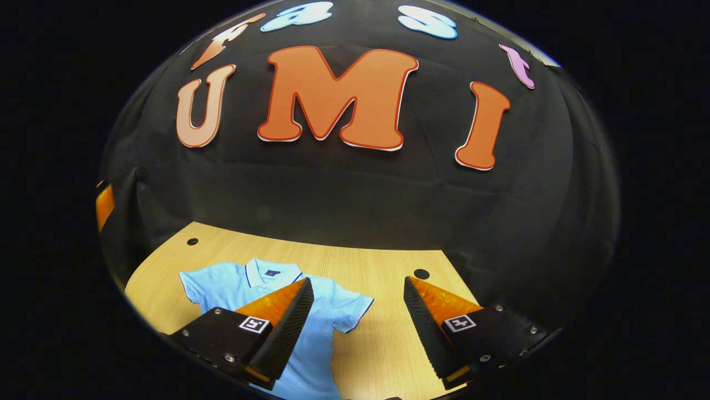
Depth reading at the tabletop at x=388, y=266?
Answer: 49.1 centimetres
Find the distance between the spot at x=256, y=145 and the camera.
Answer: 37.5 centimetres
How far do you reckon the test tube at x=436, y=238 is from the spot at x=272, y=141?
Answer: The camera can't see the test tube from here.
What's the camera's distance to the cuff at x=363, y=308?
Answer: 33.5 centimetres
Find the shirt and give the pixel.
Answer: x=266, y=289
